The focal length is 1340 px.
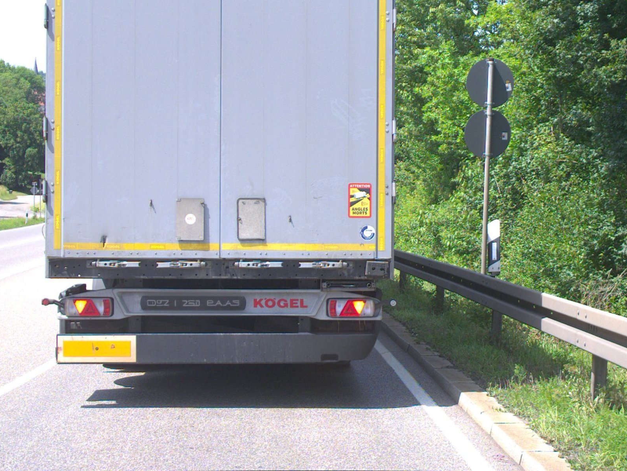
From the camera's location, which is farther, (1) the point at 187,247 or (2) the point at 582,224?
(2) the point at 582,224

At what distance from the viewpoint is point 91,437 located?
8892 mm

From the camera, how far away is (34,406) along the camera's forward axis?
998cm

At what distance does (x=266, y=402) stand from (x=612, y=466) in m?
3.67

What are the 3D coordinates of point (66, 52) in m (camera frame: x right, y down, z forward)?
(-1.78, -1.31, 9.67)

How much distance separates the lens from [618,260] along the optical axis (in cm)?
1784

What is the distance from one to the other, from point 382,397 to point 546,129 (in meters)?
13.6

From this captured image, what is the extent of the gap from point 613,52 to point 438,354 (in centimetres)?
536

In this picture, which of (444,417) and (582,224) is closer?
(444,417)

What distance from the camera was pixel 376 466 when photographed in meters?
7.92

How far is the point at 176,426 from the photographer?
30.4 ft

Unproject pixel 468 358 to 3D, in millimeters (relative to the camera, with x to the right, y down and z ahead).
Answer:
(1432, 1126, 12442)

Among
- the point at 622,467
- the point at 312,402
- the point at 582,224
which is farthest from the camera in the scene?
the point at 582,224

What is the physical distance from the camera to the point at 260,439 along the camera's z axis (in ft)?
29.0

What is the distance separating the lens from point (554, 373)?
11.6m

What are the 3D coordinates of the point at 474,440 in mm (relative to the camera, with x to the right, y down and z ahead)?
(1058, 1334, 8826)

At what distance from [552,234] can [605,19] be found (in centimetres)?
461

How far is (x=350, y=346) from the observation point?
9.89m

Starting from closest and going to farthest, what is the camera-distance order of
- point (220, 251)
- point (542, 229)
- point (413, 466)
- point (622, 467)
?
1. point (622, 467)
2. point (413, 466)
3. point (220, 251)
4. point (542, 229)

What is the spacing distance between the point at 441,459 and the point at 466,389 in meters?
2.45

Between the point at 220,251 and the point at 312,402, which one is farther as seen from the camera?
the point at 312,402

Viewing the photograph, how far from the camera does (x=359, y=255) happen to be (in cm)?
973

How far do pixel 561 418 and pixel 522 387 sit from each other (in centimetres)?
202
